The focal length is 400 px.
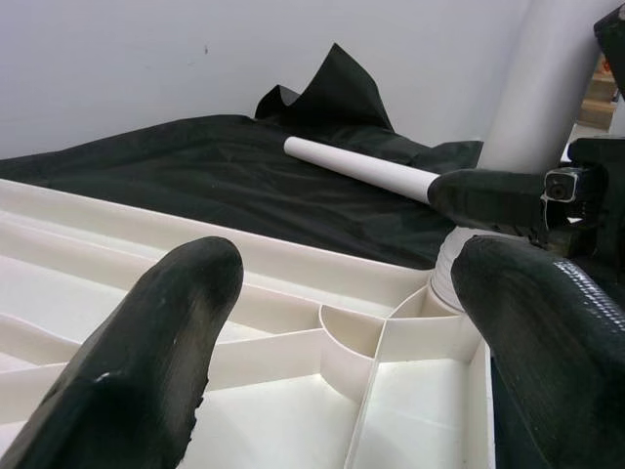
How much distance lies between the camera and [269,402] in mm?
213

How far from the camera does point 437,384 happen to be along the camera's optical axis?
0.217 metres

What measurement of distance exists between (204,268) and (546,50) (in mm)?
180

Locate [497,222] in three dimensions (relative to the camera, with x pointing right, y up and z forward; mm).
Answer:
(86, 5, 186)

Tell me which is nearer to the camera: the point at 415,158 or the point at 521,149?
the point at 521,149

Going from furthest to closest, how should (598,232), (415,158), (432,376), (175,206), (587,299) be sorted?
(415,158)
(175,206)
(432,376)
(598,232)
(587,299)

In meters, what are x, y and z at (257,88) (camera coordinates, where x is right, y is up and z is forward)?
(-0.104, 0.255, 0.703)

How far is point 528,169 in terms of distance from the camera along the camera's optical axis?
0.617ft

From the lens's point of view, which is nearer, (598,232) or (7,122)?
(598,232)

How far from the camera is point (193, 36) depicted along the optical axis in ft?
1.955

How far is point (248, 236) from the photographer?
29.5 centimetres

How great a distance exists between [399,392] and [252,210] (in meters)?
0.260

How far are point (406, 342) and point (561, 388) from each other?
169mm

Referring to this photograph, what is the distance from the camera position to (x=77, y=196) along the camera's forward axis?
0.343 m

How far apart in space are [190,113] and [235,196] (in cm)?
26.9

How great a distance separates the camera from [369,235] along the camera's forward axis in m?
0.382

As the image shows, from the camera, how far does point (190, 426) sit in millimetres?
75

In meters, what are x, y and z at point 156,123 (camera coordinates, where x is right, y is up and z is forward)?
(-0.244, 0.166, 0.604)

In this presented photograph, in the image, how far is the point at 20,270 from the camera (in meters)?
0.299

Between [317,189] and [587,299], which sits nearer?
[587,299]

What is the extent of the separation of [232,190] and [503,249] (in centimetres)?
40.2

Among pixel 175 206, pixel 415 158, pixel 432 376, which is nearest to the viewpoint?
pixel 432 376

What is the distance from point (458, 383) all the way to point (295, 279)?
5.08 inches
